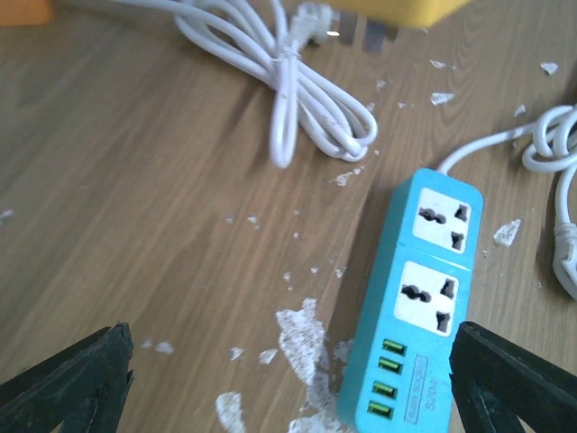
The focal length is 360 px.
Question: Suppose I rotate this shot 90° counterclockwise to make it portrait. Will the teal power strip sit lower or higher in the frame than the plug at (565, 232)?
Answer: Lower

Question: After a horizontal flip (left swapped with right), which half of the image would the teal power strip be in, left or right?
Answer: Left

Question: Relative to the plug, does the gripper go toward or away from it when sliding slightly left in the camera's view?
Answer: Away from

